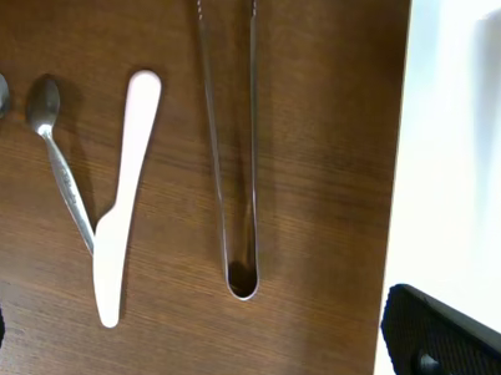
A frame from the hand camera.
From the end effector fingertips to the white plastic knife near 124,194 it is 18.8 cm.
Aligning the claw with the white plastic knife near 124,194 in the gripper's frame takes 4.8 cm to the left and 6.8 cm down.
